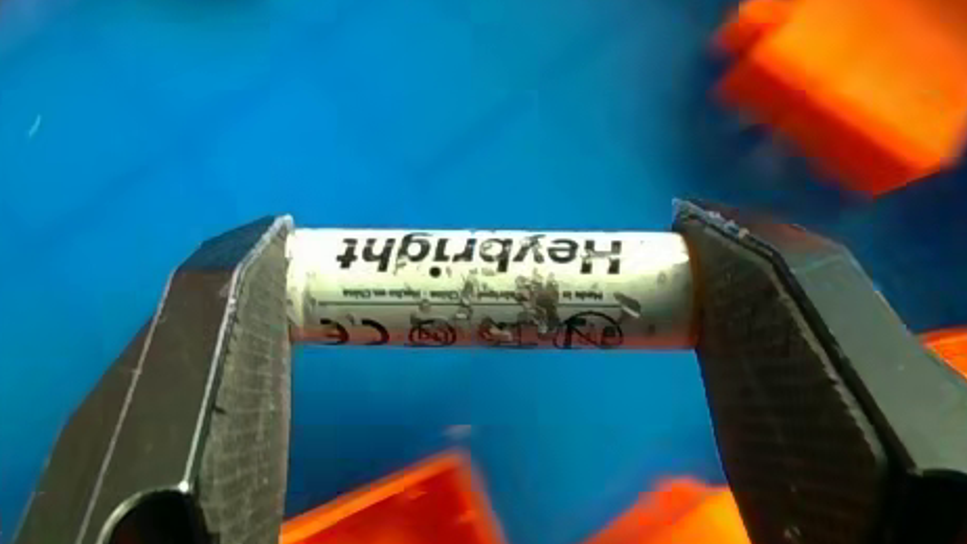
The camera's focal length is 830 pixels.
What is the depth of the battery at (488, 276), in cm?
10.1
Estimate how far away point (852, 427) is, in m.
0.062
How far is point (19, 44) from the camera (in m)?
0.128
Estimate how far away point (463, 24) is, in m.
0.131
